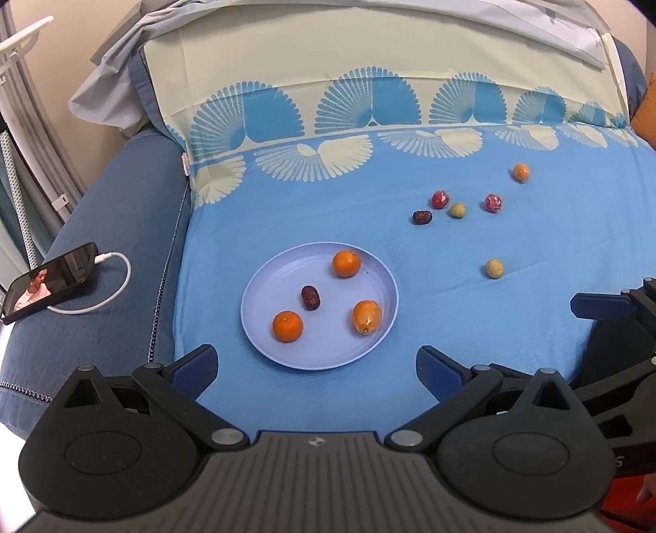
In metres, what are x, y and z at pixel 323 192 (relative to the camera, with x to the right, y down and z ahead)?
(0.008, -0.158, 0.575)

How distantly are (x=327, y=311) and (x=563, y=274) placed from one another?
0.37 metres

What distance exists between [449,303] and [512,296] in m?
0.10

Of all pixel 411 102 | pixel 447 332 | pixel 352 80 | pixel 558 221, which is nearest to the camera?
pixel 447 332

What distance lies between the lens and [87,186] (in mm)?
814

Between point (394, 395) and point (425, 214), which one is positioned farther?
point (425, 214)

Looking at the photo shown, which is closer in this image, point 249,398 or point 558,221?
point 249,398

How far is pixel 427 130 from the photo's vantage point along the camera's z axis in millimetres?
688

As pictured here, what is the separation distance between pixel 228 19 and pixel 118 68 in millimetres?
279

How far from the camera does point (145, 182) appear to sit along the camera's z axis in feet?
1.53

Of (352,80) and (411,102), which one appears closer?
(352,80)

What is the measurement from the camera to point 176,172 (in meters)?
0.57

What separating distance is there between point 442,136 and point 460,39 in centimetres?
29.0

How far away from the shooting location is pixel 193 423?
0.06 metres

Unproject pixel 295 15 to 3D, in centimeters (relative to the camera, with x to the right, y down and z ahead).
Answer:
(-5.3, -57.0, 49.1)

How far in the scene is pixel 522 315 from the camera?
0.34m

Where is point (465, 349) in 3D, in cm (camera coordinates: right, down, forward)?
(17.5, 9.0, 32.8)

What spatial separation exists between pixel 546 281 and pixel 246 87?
0.69 metres

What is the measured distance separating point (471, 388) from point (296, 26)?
729 mm

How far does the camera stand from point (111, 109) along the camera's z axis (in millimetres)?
528

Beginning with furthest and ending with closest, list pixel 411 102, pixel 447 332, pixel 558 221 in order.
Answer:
pixel 411 102, pixel 558 221, pixel 447 332

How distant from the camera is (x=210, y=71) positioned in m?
0.54

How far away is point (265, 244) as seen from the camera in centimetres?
50.0
